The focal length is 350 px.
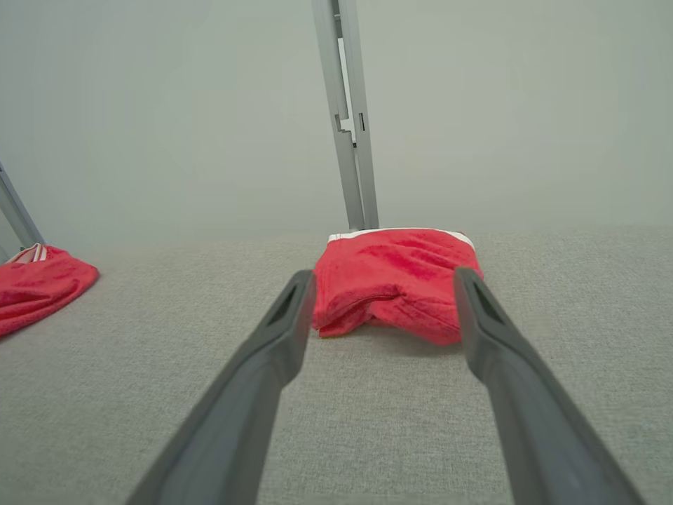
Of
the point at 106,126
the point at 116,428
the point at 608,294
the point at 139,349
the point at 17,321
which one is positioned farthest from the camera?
the point at 106,126

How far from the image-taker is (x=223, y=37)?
28.40 inches

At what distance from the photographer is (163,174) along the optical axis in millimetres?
920

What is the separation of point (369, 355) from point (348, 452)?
7.8 cm

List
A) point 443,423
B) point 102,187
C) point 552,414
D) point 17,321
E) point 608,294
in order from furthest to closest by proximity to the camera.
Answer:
point 102,187 > point 17,321 > point 608,294 > point 443,423 > point 552,414

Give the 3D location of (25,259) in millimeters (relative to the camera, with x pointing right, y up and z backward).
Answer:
(-506, -12, -601)

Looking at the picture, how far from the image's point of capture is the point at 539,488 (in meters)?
0.052

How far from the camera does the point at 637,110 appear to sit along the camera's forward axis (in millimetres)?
570

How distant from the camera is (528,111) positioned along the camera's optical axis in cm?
62.3

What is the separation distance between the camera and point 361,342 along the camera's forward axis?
0.960ft

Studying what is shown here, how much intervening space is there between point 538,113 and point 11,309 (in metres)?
0.840

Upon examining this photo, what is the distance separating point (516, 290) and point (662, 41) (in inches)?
22.78

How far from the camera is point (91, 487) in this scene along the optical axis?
23.4 cm

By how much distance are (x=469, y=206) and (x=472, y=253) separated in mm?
441

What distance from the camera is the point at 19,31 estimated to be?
83.2 centimetres

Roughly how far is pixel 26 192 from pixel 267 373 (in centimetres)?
134.8

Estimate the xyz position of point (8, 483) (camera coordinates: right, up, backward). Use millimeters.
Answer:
(-229, -161, -249)

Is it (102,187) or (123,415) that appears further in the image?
(102,187)

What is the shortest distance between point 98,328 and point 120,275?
127 mm

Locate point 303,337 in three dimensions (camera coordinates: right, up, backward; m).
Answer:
(-0.009, -0.023, -0.095)

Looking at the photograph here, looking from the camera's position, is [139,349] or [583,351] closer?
[583,351]

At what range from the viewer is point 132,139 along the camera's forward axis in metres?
0.893
